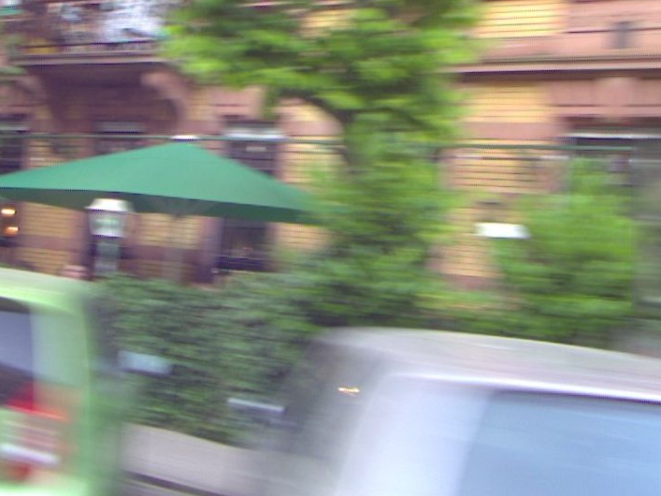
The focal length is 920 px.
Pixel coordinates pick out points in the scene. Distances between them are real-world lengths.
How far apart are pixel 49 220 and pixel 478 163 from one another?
22.6ft

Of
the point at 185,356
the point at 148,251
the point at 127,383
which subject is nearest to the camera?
the point at 127,383

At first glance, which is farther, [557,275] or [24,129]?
[24,129]

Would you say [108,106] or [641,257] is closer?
[641,257]

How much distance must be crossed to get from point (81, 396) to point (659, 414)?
80.9 inches

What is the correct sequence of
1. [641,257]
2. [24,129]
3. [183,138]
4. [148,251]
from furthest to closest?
1. [24,129]
2. [148,251]
3. [183,138]
4. [641,257]

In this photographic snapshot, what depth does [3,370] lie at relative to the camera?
3291 millimetres

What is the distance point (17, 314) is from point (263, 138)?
8.87 meters

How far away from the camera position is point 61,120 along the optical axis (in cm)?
1465

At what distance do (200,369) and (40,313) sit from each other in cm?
510

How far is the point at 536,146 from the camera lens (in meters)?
10.8

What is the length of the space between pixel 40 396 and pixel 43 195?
31.3 feet

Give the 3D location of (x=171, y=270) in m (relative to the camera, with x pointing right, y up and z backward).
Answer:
(-2.02, -0.28, -11.51)

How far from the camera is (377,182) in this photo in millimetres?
8007

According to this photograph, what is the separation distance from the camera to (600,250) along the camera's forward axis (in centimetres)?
718

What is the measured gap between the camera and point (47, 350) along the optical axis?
3.45 m

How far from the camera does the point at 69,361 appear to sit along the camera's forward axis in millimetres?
3421

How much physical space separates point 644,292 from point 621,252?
41 centimetres

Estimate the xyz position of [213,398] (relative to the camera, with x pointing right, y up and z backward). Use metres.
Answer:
(-1.10, -1.35, -8.53)

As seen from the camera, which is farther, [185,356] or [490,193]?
[490,193]

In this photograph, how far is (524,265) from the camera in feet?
23.4

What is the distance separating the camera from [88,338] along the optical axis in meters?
3.85

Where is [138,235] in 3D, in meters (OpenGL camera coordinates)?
(-2.94, 0.20, -13.91)
